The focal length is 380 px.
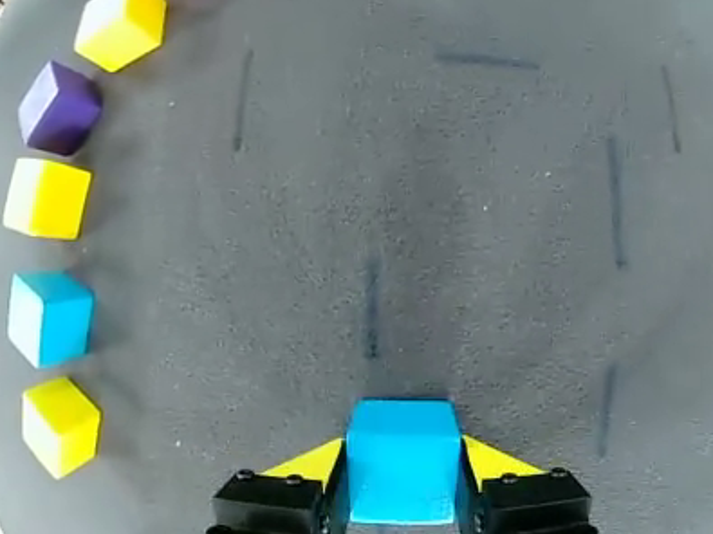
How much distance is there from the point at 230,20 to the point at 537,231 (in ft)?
0.474

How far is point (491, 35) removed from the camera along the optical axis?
0.112 m

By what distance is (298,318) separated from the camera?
0.122 m

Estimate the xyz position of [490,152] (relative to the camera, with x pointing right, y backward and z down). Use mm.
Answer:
(41, -112, -37)

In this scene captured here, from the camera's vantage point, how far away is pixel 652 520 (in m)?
0.098

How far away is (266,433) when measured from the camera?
0.407 feet

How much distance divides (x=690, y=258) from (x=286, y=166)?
0.483ft

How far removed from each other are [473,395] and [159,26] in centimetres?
19.9

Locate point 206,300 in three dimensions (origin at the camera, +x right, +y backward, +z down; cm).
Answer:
(-5.3, -12.7, 1.1)

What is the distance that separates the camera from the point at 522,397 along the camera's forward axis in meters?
0.110

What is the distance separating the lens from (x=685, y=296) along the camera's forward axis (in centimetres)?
9.9

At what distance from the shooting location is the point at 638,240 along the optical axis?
0.339ft

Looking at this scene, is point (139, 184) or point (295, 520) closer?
point (295, 520)

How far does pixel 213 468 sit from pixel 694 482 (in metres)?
0.206

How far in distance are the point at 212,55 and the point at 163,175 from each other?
0.051 meters

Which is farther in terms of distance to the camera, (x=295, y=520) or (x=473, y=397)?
(x=473, y=397)

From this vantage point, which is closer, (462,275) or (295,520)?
(295,520)

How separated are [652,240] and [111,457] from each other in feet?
0.807

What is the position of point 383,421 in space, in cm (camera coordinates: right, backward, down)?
(0.6, -9.6, 4.1)

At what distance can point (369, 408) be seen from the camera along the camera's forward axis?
10.6 cm

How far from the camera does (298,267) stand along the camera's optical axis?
12.2cm
